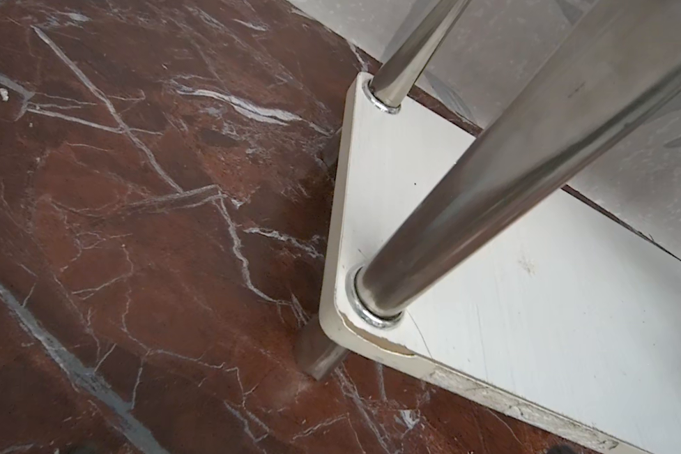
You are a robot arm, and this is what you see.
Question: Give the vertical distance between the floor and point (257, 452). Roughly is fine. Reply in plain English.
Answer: Relative to the floor, the height of point (257, 452) is 0cm.

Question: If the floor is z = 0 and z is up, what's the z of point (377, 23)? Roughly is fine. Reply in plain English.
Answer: Point (377, 23) is 2cm above the floor.

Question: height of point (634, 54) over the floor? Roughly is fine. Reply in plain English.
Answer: Point (634, 54) is 20cm above the floor.

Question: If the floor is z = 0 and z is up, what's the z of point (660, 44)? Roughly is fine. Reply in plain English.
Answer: Relative to the floor, the height of point (660, 44) is 20cm.

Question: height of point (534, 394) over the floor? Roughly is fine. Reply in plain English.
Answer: Relative to the floor, the height of point (534, 394) is 7cm.

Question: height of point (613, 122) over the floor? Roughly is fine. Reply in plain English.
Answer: Point (613, 122) is 18cm above the floor.

